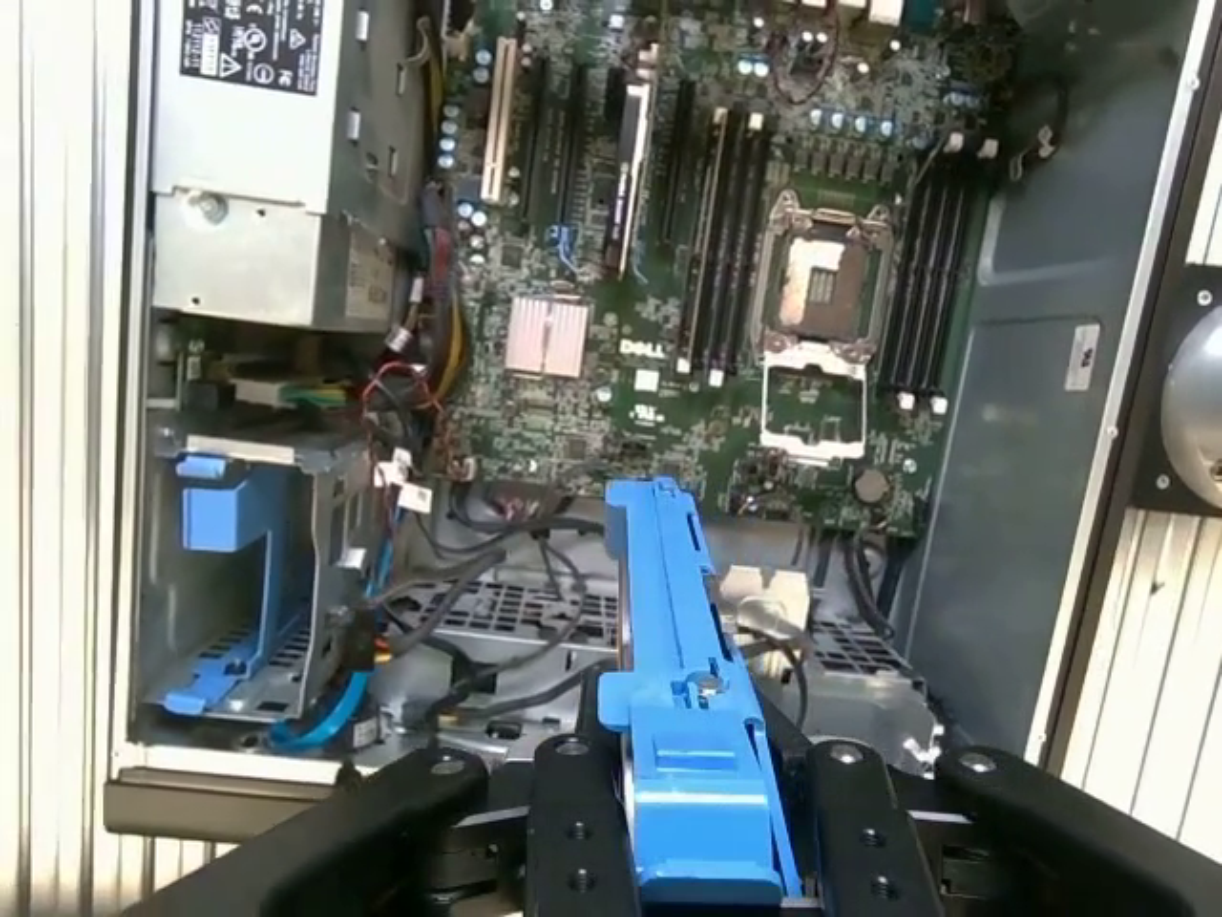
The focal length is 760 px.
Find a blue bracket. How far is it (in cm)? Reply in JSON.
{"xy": [711, 839], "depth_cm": 9.5}
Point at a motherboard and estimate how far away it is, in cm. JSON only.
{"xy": [718, 205], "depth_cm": 44.0}
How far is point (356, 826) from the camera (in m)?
0.092
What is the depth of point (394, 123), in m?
0.365
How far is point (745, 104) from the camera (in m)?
0.419
